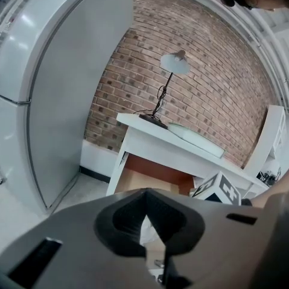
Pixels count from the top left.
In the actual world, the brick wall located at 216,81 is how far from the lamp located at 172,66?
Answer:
68.1 centimeters
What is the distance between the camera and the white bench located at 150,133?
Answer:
17.1 centimeters
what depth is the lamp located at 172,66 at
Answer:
33.7 centimeters
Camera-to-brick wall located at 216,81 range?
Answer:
63.2 centimeters
